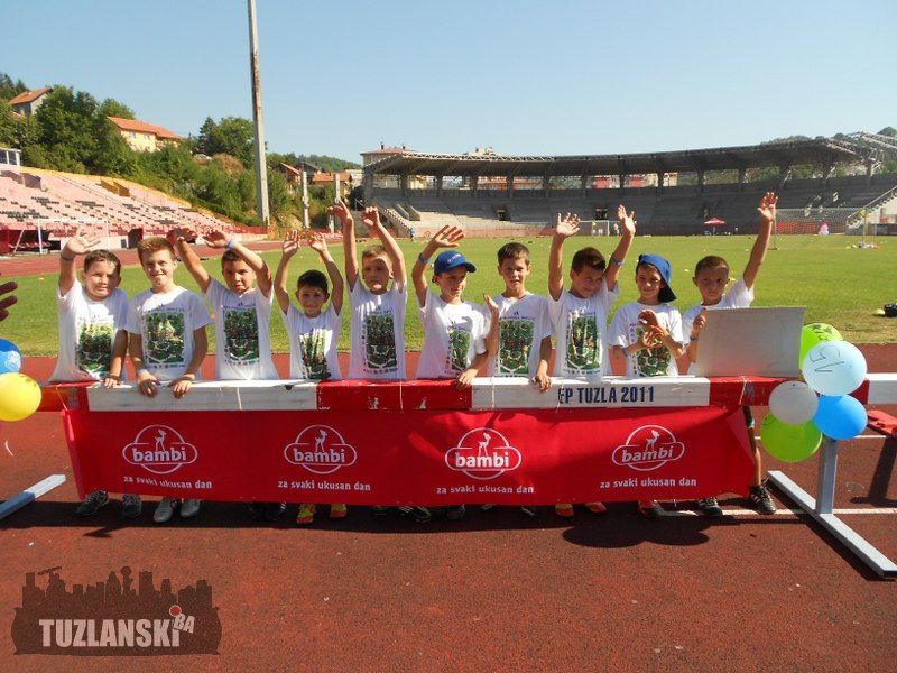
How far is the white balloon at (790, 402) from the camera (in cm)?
355.5
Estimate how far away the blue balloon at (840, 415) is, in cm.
359.4
